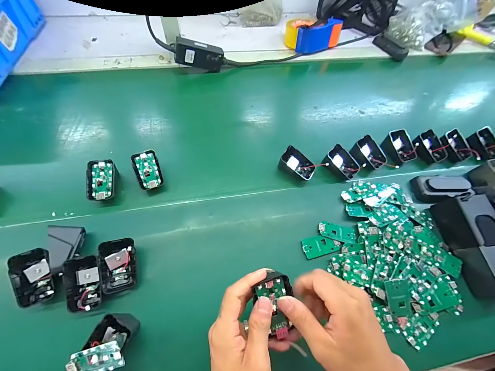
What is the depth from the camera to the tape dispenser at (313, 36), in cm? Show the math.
Opposite edges: (284, 36), (340, 35)
Real size across the view ≈ 16.4 cm
Apparent size = √((340 - 284)² + (36 - 35)²) = 56 px
Focal length ≈ 220 px
Distance from the camera = focal length × real size / apparent size = 220 × 16.4 / 56 = 64.4 cm
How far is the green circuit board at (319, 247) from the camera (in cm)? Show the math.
Opposite edges: (303, 253), (340, 242)
Real size across the view ≈ 6.3 cm
Apparent size = √((340 - 303)² + (253 - 242)²) = 39 px
Distance from the camera = focal length × real size / apparent size = 220 × 6.3 / 39 = 35.5 cm
